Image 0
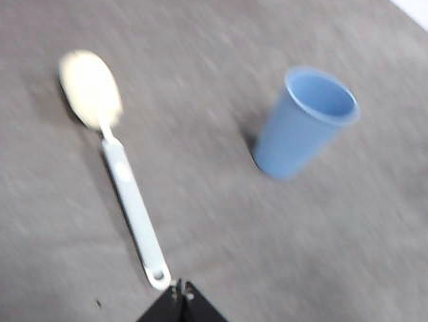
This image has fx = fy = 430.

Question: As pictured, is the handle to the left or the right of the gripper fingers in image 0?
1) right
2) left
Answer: 2

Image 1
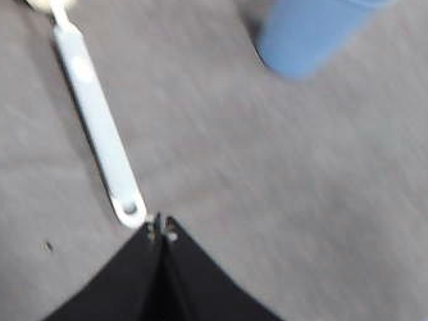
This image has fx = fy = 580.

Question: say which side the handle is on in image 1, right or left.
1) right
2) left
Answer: 2

